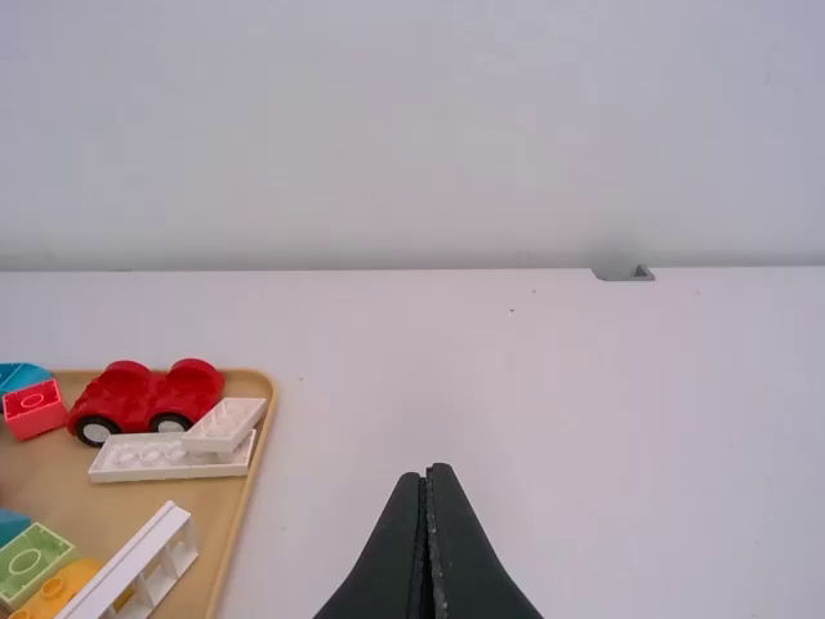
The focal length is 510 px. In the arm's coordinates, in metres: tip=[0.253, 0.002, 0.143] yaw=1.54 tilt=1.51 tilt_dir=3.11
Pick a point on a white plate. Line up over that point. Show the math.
White plate: pixel (148, 457)
Where the gripper would land: below the image
Error right in the image ≈ -0.174 m
Error up in the image ≈ 0.164 m
Image right, in the arm's axes = (cos(yaw), sin(yaw)) = (cos(1.54), sin(1.54)) = (0.031, 1.000)
Image up, in the arm's axes = (-sin(yaw), cos(yaw)) = (-1.000, 0.031)
Move = error right · image right + error up · image up = -0.174 · (0.031, 1.000) + 0.164 · (-1.000, 0.031) = (-0.169, -0.169) m
New position = tip + move = (0.253, 0.002) + (-0.169, -0.169) = (0.084, -0.167) m
Distance to move = √((-0.169)² + (-0.169)²) = 0.239 m
Lined up already (within 0.02 m)? 0.239 ≥ 0.02, so no
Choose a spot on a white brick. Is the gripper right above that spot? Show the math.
White brick: pixel (226, 423)
Where the gripper would land: below the image
Error right in the image ≈ -0.132 m
Error up in the image ≈ 0.188 m
Image right, in the arm's axes = (cos(yaw), sin(yaw)) = (cos(1.54), sin(1.54)) = (0.031, 1.000)
Image up, in the arm's axes = (-sin(yaw), cos(yaw)) = (-1.000, 0.031)
Move = error right · image right + error up · image up = -0.132 · (0.031, 1.000) + 0.188 · (-1.000, 0.031) = (-0.192, -0.126) m
New position = tip + move = (0.253, 0.002) + (-0.192, -0.126) = (0.061, -0.124) m
Distance to move = √((-0.192)² + (-0.126)²) = 0.230 m
Lined up (within 0.02 m)? 0.230 ≥ 0.02, so no
